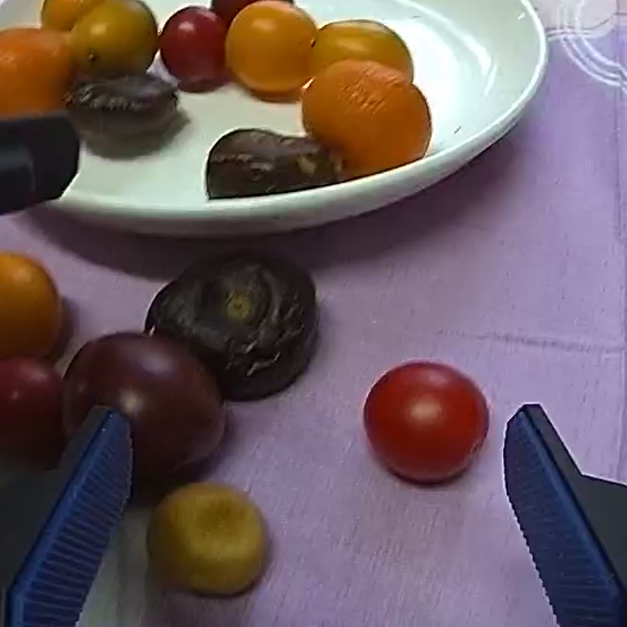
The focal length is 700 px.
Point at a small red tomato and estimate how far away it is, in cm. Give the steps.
Location: (426, 410)
Endpoints: (373, 387), (473, 452)
Size in pixels = sqrt((473 - 373)**2 + (452 - 387)**2) = 119 px
Actual size ~ 3.0 cm
Distance = focal length * actual size / size in pixels = 700 * 3.0 / 119 = 17.6 cm
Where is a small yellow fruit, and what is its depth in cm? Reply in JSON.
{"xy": [205, 538], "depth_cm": 14.2}
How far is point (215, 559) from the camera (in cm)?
14.0
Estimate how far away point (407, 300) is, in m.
0.22
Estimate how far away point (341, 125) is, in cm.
22.0
